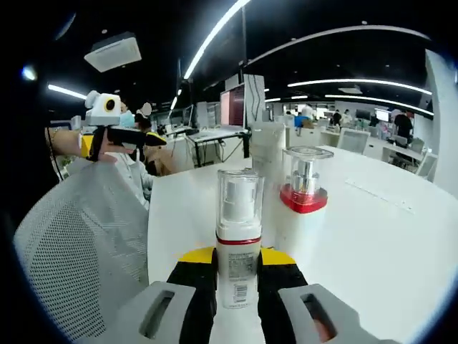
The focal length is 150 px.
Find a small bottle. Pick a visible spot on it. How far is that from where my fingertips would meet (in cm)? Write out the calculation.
Where the fingertips would meet: at (250, 240), depth ≈ 12.8 cm
Small bottle: at (240, 186), depth ≈ 7.9 cm
Forward = object depth - fingertip depth = 7.9 - 12.8 = -4.9 cm
Right of the fingertips ≈ -1.0 cm
Down from the fingertips ≈ -5.1 cm
Distance = √(forward² + right² + down²) = √((-4.9)² + (-1.0)² + (-5.1)²) = 7.1 cm
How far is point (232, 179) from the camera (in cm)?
8.0
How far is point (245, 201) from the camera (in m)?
0.081
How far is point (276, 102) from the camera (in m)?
5.195
